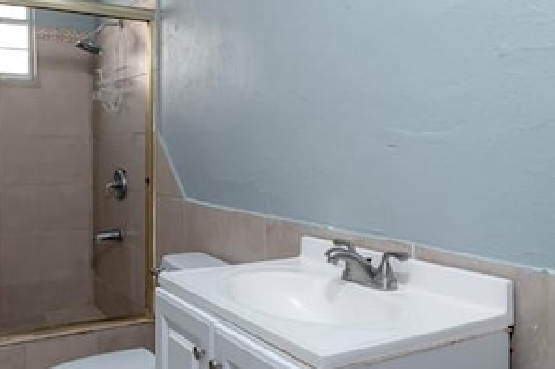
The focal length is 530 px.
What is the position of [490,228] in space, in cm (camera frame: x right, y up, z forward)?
(43, -9, 118)

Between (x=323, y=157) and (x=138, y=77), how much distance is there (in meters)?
1.39

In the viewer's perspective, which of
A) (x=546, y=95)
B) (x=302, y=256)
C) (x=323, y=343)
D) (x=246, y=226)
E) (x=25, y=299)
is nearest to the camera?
(x=323, y=343)

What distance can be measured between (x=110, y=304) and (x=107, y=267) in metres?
0.22

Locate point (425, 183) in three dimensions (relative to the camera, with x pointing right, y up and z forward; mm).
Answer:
(335, 6, 1297)

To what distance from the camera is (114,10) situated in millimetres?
2420

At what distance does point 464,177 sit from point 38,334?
6.25 ft

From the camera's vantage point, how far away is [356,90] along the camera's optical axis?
57.2 inches

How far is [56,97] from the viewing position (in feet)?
9.24

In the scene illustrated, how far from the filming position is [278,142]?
1.74m

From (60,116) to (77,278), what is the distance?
3.00 feet

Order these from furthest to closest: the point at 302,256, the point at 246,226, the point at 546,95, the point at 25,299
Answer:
the point at 25,299 > the point at 246,226 > the point at 302,256 > the point at 546,95

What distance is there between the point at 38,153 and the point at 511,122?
2421 mm

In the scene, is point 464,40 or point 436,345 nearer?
point 436,345

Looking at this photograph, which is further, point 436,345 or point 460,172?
point 460,172

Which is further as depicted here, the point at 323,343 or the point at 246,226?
the point at 246,226

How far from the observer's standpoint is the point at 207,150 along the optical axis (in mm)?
2127

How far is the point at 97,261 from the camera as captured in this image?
9.42 feet

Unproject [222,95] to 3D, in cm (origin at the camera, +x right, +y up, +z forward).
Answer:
(-22, 35, 202)

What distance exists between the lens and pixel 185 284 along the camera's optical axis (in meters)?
1.25

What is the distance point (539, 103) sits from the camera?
42.5 inches

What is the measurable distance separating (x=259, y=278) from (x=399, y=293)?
13.7 inches

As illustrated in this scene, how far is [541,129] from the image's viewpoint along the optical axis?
1.08 meters
